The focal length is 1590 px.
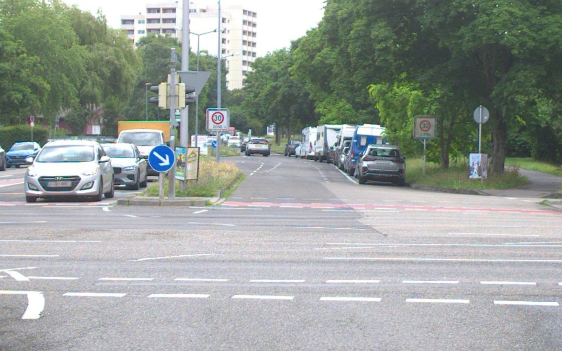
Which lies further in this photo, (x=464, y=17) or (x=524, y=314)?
(x=464, y=17)

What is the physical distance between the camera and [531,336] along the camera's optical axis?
10926 millimetres

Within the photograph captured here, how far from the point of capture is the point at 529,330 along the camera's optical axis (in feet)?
36.9

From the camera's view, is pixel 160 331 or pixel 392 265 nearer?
pixel 160 331

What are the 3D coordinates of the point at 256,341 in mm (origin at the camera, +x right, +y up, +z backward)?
(-164, -1094, -10600)

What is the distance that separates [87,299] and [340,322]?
244 centimetres

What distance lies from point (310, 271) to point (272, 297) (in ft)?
9.94

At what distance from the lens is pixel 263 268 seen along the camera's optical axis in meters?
16.7

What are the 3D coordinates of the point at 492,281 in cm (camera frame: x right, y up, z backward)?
(199, -100, -1497)

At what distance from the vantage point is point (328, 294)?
13585mm

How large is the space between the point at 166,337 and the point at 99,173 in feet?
89.0

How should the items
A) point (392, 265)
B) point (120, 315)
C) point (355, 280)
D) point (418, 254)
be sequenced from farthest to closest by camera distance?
point (418, 254), point (392, 265), point (355, 280), point (120, 315)

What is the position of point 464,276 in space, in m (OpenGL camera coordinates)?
(1.82, -0.99, -15.82)

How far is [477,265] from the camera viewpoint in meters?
17.4

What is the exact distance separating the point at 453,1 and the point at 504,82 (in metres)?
4.38

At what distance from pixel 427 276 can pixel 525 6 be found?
3962cm

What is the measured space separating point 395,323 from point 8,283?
4.32 m

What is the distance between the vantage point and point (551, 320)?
11.7 m

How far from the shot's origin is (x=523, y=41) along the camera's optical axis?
53.7 metres

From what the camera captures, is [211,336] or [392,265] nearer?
[211,336]

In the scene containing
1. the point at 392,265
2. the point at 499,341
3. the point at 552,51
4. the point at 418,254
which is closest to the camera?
the point at 499,341

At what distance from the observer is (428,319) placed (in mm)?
11797

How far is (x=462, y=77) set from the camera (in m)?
58.1
